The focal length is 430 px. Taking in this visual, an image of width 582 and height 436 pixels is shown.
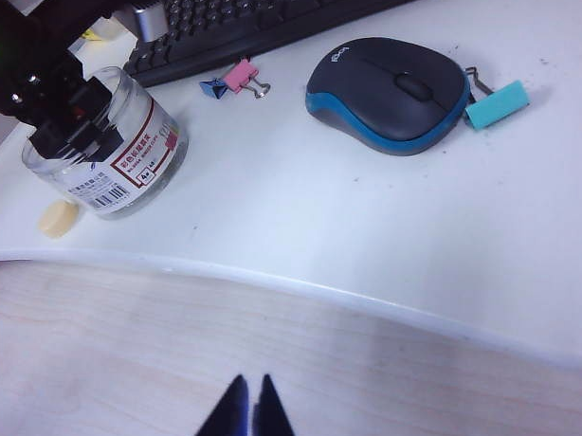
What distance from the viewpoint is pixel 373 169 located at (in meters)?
0.228

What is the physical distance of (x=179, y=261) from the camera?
0.270 meters

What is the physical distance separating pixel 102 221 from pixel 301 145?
179 millimetres

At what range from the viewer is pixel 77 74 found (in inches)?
10.93

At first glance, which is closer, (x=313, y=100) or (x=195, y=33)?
(x=313, y=100)

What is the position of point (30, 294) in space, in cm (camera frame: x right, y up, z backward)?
(-27.0, -7.9, -45.4)

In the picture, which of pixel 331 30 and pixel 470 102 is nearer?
pixel 470 102

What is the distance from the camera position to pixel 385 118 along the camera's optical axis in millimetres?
211

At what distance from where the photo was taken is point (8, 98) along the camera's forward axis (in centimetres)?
25.2

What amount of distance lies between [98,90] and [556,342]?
274mm

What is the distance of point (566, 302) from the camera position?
14.8 centimetres

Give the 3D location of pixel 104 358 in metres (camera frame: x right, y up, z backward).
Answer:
(-0.145, -0.110, -0.341)

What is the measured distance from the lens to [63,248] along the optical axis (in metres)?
0.350

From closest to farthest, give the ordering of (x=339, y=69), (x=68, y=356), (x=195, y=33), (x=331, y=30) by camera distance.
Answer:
(x=339, y=69), (x=331, y=30), (x=68, y=356), (x=195, y=33)

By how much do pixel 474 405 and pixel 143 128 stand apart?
0.252m

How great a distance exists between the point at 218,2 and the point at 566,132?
0.339 meters

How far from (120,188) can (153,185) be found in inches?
0.88

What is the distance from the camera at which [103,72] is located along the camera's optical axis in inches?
11.64

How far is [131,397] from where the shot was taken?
12.00 inches

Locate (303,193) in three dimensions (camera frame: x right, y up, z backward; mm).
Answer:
(7, 14, -245)

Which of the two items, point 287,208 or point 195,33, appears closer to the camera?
point 287,208

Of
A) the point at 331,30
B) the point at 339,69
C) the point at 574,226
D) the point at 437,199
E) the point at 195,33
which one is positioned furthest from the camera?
the point at 195,33

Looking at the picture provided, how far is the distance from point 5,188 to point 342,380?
0.464 meters
